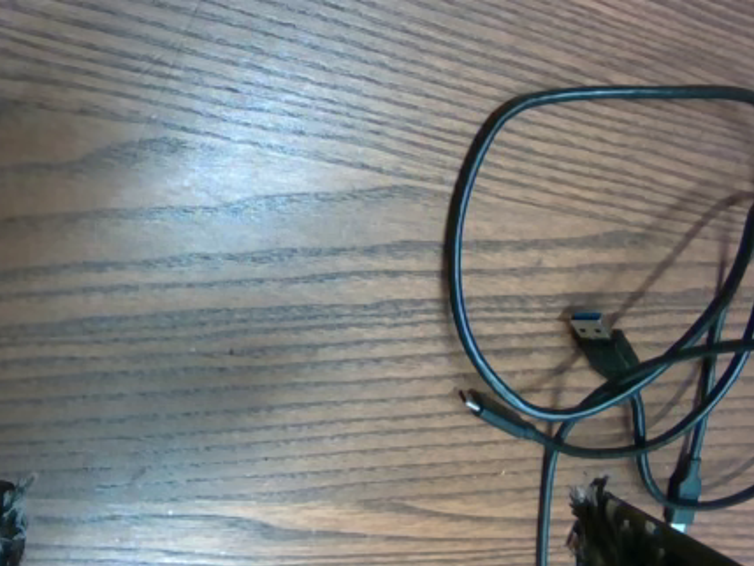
Where's the small plug at column 684, row 489 relative to the claw, left or right? Answer in a sentence. -> The small plug at column 684, row 489 lies to the gripper's right.
How far does the arm still need to advance before the fingertips are even with the small plug at column 684, row 489? A rough figure will do. Answer in a sentence. -> Only counting the approach direction, the small plug at column 684, row 489 is forward of the fingertip plane by 5 inches.
